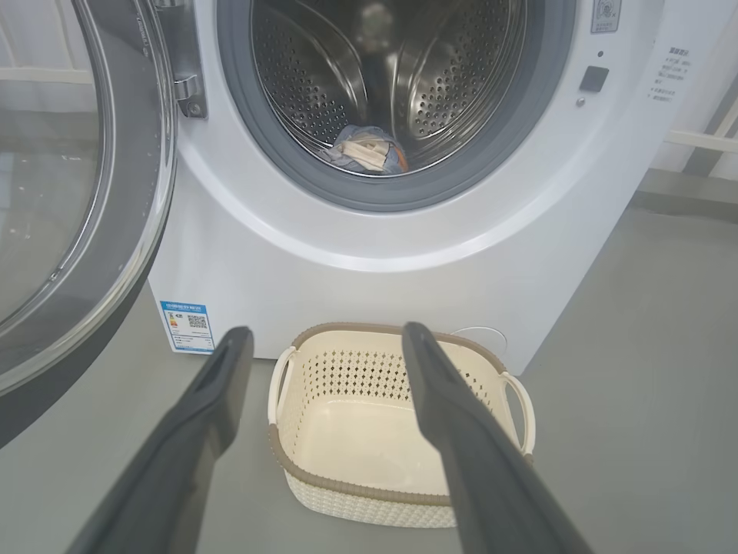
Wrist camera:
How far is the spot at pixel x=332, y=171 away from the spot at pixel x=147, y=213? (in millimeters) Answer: Best guess: 235 mm.
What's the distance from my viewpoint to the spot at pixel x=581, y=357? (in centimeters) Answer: 68.5 cm, roughly.
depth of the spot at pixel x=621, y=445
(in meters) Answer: The spot at pixel x=621, y=445 sits about 0.554 m away.
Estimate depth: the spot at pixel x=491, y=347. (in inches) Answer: 22.5 in from the camera.
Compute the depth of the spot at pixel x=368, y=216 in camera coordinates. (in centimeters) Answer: Maybe 44.4 cm.
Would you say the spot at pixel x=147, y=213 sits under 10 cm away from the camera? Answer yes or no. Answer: no
